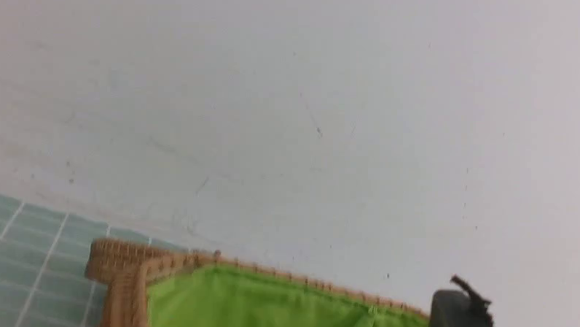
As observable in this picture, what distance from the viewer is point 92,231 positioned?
722 mm

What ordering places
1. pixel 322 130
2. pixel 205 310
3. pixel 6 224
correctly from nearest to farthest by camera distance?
pixel 205 310 → pixel 6 224 → pixel 322 130

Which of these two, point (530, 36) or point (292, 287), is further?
point (530, 36)

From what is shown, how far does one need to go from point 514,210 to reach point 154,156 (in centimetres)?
44.0

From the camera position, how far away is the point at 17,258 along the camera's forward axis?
0.601 metres

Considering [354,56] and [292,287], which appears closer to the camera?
[292,287]

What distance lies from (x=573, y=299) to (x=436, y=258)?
0.205m

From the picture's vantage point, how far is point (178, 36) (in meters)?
0.685

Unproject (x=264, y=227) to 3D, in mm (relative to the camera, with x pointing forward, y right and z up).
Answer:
(776, -30, -76)

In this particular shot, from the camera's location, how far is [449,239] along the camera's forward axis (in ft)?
2.682

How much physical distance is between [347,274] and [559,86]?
331mm

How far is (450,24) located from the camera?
72.2 cm

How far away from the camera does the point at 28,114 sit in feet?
2.273

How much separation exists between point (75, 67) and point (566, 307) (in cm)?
68.4

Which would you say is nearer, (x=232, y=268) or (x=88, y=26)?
(x=232, y=268)

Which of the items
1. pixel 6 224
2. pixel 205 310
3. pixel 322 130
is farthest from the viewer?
pixel 322 130

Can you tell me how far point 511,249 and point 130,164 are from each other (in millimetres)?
480

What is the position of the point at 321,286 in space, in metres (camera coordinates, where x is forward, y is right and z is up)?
(0.467, 0.022, -0.087)

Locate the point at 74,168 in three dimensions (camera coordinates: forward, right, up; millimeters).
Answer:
(721, -237, -6)

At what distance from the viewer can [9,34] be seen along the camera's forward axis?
661mm

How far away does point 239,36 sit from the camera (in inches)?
27.31

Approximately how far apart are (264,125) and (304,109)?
4.7 cm

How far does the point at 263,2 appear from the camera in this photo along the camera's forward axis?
68.5 centimetres
